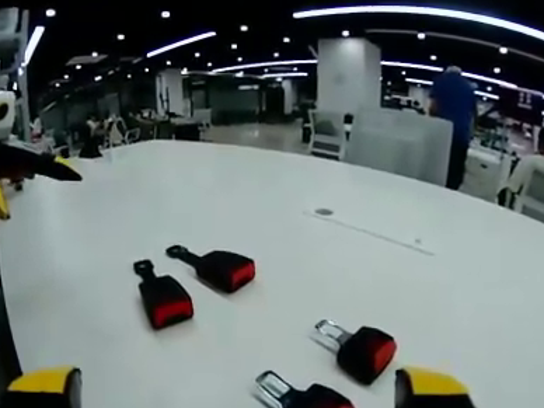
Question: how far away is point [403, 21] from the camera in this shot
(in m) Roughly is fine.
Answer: 3.97m

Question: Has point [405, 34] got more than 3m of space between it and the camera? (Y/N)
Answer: Y

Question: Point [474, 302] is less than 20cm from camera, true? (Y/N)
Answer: N

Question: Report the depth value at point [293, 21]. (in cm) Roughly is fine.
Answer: 482cm

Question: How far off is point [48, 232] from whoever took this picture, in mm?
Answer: 495mm

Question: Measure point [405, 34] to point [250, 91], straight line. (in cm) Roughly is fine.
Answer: 354cm

